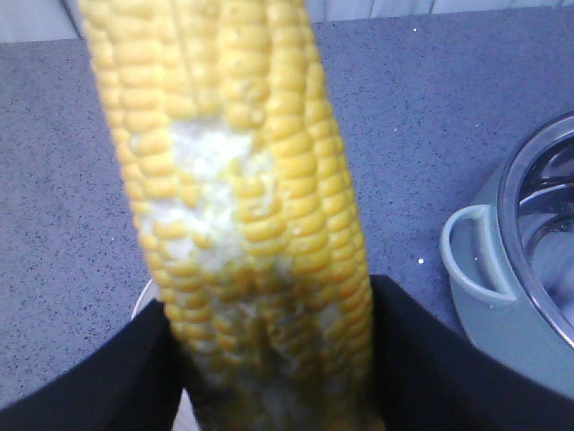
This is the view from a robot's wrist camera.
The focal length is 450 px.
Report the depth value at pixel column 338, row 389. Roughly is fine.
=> 11 centimetres
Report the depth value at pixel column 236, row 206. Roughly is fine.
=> 9 centimetres
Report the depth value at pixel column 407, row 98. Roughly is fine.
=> 55 centimetres
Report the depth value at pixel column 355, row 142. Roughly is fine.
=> 52 centimetres
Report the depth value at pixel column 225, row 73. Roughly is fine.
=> 8 centimetres
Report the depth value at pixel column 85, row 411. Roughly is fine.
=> 6 centimetres
